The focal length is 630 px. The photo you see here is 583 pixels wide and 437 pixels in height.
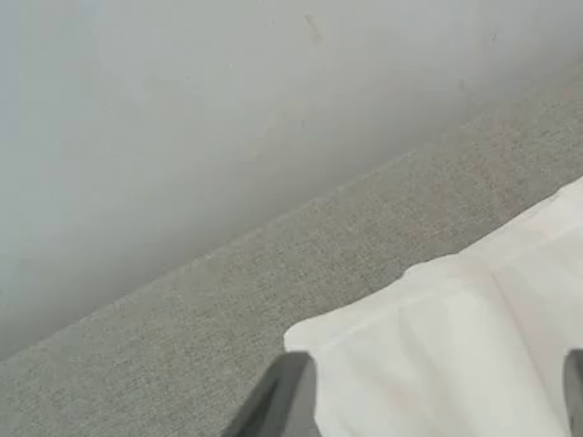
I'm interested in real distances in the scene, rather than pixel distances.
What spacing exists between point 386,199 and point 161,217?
17.9 centimetres

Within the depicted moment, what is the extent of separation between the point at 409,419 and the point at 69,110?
0.23m

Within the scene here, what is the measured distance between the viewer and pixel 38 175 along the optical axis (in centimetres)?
37.7

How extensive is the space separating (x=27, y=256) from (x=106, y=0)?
0.17 m

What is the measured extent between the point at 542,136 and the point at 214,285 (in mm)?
169

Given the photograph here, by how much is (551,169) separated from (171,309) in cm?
18.3

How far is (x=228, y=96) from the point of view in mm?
376

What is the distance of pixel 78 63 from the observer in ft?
1.10

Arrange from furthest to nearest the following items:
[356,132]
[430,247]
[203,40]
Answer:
[356,132] → [203,40] → [430,247]

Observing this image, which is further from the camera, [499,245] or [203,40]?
[203,40]

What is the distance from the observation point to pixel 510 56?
1.367 feet

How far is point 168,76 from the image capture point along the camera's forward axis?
355 mm

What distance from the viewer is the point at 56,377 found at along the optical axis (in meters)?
0.30

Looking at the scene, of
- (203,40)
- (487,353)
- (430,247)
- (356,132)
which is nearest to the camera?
(487,353)

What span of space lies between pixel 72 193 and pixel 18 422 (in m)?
0.14

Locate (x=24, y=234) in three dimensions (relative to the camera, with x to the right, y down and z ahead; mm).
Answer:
(-146, 11, 406)

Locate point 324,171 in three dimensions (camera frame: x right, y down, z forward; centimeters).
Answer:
(2.2, -3.1, 44.2)

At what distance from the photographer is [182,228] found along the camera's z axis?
44.1cm

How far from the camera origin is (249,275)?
0.975 feet

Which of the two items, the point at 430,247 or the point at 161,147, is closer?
the point at 430,247

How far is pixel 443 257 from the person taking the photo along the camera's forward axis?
0.26 metres

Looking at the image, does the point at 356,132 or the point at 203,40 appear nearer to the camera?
the point at 203,40

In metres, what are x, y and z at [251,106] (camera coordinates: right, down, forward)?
(-0.021, -0.063, 0.386)
